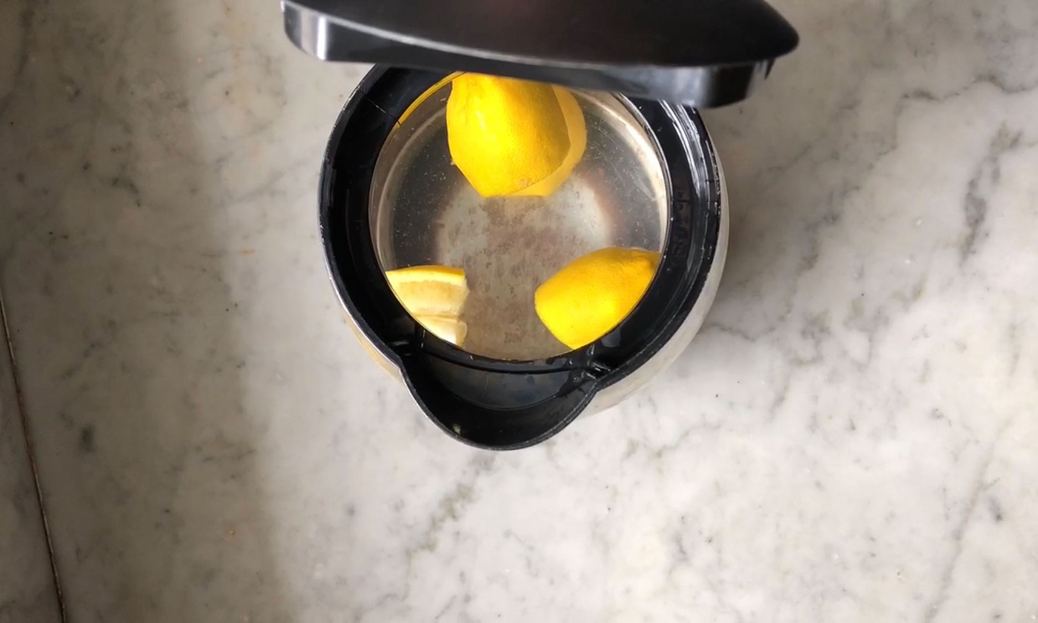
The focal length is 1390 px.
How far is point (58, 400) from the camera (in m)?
0.58
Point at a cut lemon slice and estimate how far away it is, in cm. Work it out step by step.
Location: (430, 290)
Edge pixels: (386, 278), (467, 296)
Size in pixels = √((467 − 386)² + (296 − 278)²) = 83 px
True size ≈ 3.1 cm
Depth = focal length × true size / size in pixels = 1390 × 3.1 / 83 = 51.9 cm
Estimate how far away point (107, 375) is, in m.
0.58
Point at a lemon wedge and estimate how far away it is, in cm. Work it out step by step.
Location: (514, 134)
Edge pixels: (447, 111), (581, 157)
Size in pixels = √((581 − 447)² + (157 − 111)²) = 142 px
True size ≈ 5.1 cm
Depth = focal length × true size / size in pixels = 1390 × 5.1 / 142 = 49.9 cm
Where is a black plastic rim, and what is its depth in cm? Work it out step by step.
Location: (463, 372)
Edge pixels: (326, 250), (690, 309)
Size in pixels = √((690 − 326)² + (309 − 250)²) = 369 px
True size ≈ 13.0 cm
Depth = focal length × true size / size in pixels = 1390 × 13.0 / 369 = 49.0 cm
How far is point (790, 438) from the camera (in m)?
0.56
